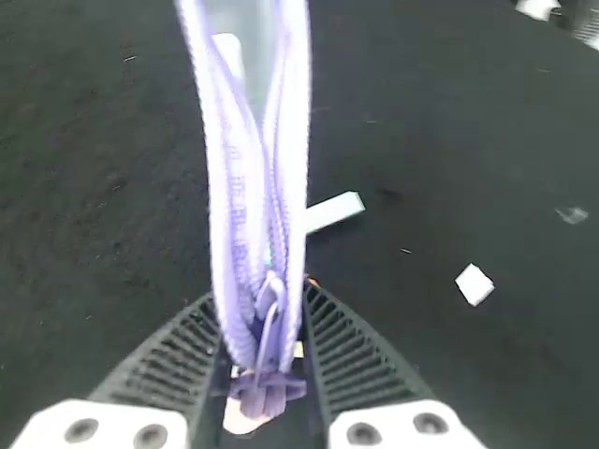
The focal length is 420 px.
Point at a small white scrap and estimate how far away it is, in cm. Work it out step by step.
Location: (474, 285)
Edge pixels: (461, 273), (485, 296)
Apparent size = √((485 - 461)² + (296 - 273)²) = 33 px
Real size ≈ 2.5 cm
Distance from the camera = focal length · real size / apparent size = 420 · 2.5 / 33 = 31.8 cm
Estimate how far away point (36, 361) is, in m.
0.279
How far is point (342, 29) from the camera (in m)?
0.367
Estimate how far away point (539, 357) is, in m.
0.315
